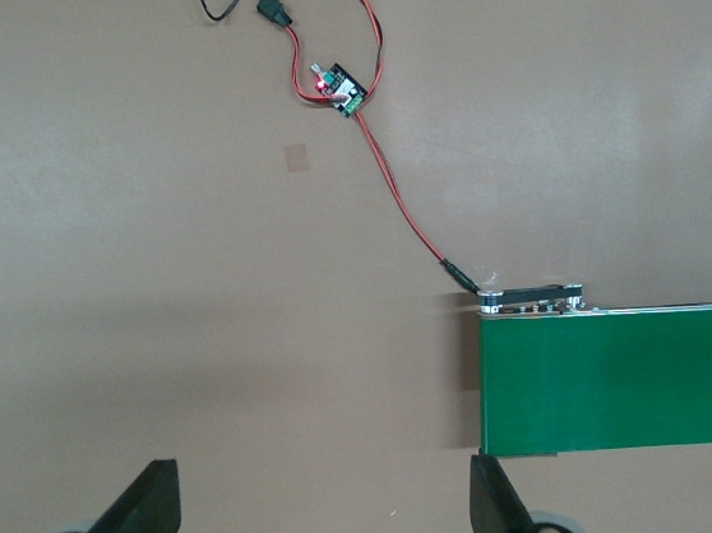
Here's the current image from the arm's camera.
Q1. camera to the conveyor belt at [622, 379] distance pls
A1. 51.2 cm

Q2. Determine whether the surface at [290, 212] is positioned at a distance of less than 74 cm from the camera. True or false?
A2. true

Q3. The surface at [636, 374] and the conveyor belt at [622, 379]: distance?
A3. 1.6 cm

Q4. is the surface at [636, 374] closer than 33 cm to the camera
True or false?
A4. false

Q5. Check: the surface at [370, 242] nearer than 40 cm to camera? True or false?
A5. false

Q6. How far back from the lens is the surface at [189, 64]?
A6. 53.9 cm

